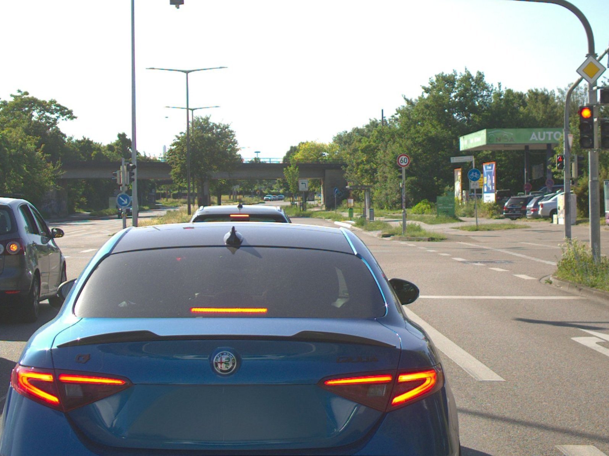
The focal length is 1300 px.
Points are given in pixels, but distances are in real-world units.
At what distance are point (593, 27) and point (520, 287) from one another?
5170 millimetres

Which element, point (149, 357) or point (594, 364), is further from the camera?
point (594, 364)

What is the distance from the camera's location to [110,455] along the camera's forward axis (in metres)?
4.59

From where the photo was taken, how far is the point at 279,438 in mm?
4588

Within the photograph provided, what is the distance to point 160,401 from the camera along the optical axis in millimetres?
4590

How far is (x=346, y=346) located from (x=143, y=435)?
803 mm

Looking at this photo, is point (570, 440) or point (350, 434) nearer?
point (350, 434)

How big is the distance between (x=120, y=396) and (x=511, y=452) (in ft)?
13.6

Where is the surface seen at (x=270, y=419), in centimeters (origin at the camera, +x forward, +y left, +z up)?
(459, 12, -67)

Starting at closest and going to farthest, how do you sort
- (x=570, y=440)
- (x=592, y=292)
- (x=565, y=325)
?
1. (x=570, y=440)
2. (x=565, y=325)
3. (x=592, y=292)

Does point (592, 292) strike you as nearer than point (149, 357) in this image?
No

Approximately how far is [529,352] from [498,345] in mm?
737

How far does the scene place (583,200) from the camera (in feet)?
198

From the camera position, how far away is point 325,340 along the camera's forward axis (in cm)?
475

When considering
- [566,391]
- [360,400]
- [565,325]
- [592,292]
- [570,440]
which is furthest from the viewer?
[592,292]

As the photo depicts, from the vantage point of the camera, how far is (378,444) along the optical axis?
15.2ft

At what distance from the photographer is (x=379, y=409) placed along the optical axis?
457cm

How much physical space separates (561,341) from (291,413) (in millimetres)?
10709

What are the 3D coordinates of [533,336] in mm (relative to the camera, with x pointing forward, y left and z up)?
(15365, -2692, -1266)

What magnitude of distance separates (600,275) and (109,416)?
1893cm

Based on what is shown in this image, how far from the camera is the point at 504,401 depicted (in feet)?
33.6

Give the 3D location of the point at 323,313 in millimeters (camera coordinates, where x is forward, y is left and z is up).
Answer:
(5031, -75, -327)

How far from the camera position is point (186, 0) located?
24328mm
